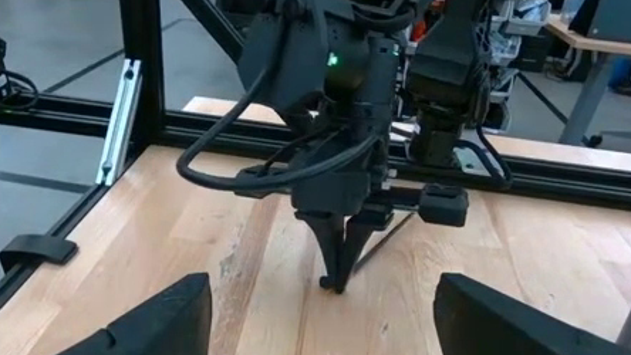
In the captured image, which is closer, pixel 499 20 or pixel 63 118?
pixel 63 118

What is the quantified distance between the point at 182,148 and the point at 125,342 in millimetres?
548

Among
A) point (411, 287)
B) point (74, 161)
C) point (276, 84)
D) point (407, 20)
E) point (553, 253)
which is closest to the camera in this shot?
point (276, 84)

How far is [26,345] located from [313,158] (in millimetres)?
243

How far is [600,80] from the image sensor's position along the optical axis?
2287mm

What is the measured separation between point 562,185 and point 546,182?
1.9cm

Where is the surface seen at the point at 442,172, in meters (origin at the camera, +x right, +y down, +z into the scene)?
(0.153, -0.005, 0.573)

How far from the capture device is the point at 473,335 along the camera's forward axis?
8.7cm

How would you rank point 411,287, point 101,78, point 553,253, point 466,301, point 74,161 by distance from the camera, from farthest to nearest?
point 101,78
point 74,161
point 553,253
point 411,287
point 466,301

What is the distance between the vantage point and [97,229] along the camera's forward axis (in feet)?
1.393

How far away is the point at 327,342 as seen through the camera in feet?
1.109

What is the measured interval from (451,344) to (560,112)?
11.531 feet

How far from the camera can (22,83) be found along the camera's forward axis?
62.4 cm

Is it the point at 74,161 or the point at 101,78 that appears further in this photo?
the point at 101,78

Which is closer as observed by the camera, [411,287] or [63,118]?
[411,287]

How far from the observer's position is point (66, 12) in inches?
155.40

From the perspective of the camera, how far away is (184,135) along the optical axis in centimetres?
58.5

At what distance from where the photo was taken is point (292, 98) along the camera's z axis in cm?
27.9

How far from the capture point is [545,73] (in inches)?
157.04

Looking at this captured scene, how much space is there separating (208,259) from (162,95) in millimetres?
260

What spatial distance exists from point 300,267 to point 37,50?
350.6 cm

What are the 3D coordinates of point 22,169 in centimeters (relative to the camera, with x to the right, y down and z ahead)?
(-138.1, -3.9, 203.7)

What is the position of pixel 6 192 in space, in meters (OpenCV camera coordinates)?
(-1.341, 0.062, 1.865)
